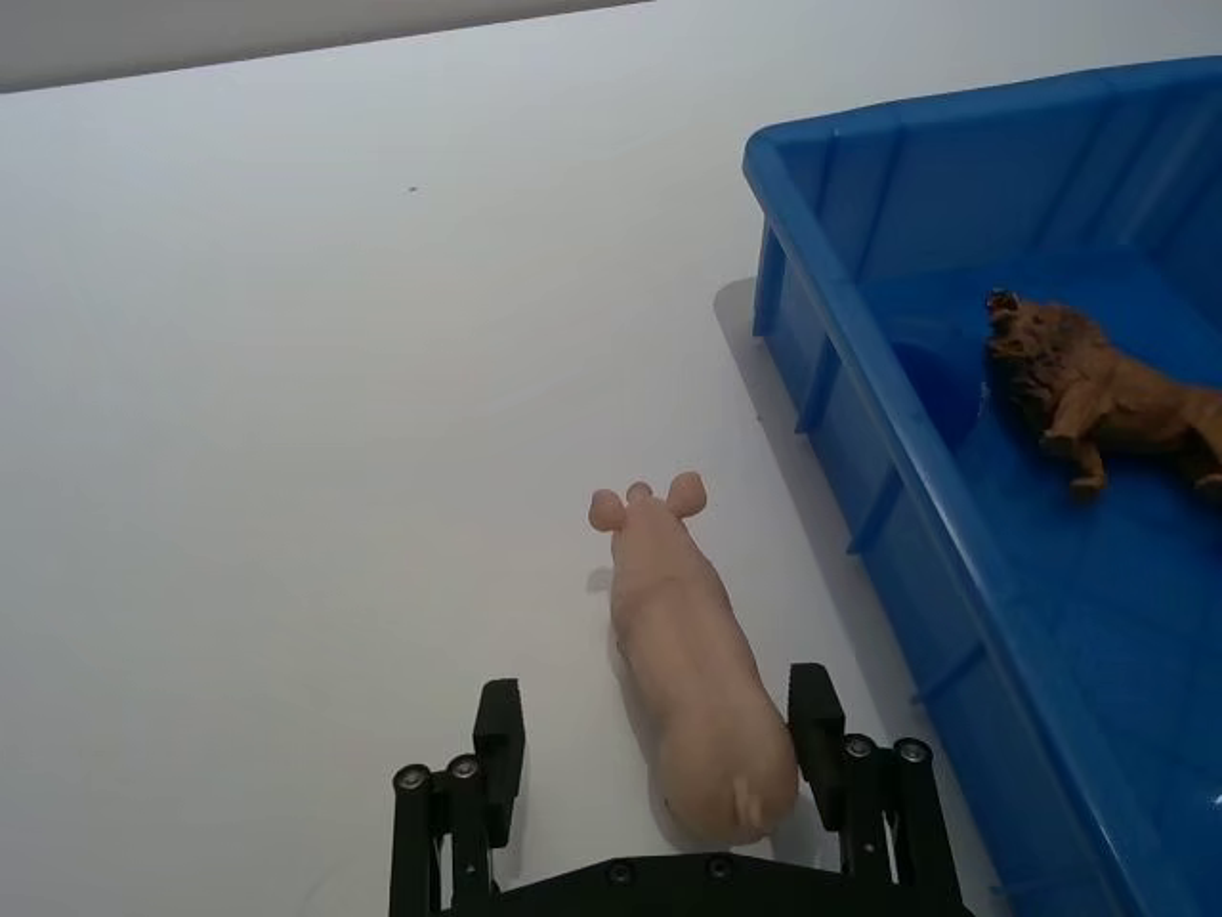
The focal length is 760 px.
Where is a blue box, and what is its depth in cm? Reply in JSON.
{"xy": [909, 190], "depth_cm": 25.9}
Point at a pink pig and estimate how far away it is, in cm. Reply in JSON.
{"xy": [728, 765], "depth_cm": 15.2}
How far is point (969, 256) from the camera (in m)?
0.29
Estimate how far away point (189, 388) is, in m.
0.27
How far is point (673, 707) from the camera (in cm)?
15.8
